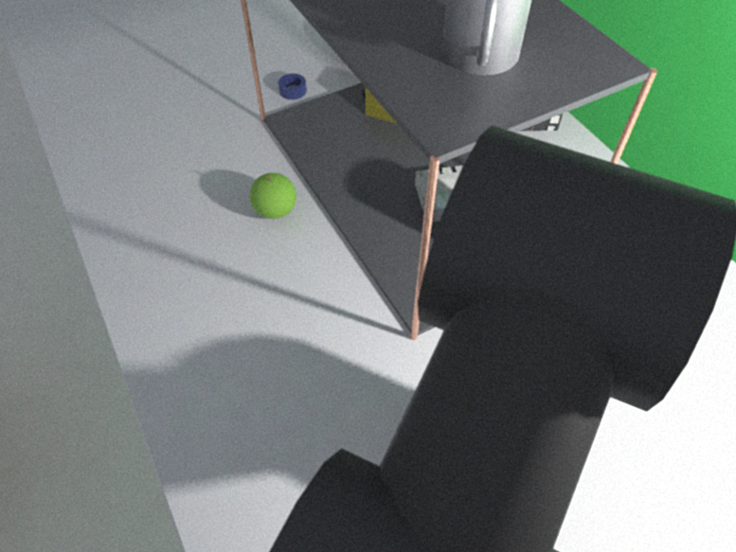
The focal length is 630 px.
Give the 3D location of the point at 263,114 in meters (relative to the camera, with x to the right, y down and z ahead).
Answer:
(-0.170, -0.264, 1.036)

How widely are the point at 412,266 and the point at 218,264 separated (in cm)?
26.7

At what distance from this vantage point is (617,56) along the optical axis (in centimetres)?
64.5

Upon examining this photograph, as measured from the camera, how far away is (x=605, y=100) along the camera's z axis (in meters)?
1.455

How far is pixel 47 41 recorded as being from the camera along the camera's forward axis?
1.182 meters

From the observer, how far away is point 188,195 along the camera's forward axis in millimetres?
953

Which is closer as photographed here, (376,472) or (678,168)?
(376,472)

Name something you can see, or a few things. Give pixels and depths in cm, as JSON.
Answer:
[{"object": "mug", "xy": [469, 30], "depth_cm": 59.4}]

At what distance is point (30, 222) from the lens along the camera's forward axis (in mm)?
2165

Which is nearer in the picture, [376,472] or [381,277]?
[376,472]

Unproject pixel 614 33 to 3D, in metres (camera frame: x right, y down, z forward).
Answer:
(0.527, -0.519, 1.356)

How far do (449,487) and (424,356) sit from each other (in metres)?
0.563

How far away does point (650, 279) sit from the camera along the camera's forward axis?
0.241m

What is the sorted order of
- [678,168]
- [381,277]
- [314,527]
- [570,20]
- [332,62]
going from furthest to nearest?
[678,168]
[332,62]
[381,277]
[570,20]
[314,527]

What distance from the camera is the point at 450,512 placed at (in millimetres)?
228

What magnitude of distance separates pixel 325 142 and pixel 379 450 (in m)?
0.507

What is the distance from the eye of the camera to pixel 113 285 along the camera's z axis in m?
0.855

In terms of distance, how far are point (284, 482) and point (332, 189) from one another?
1.430 feet
